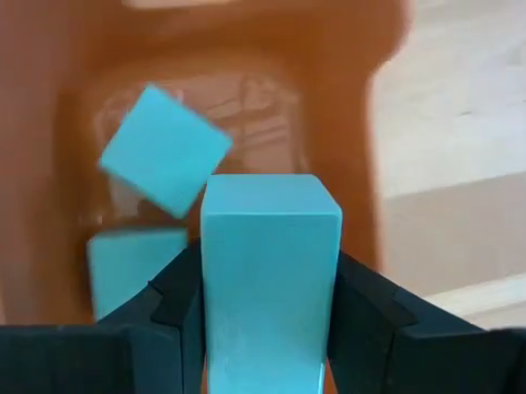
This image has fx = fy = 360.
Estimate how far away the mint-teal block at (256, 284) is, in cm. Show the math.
Actual size: about 2.9 cm
Endpoints: (203, 284), (334, 284)
Apparent size = 334 - 203 = 131 px
Depth = focal length * actual size / apparent size = 360 * 2.9 / 131 = 8.0 cm
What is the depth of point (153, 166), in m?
0.11
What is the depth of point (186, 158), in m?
0.11
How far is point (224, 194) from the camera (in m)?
0.09
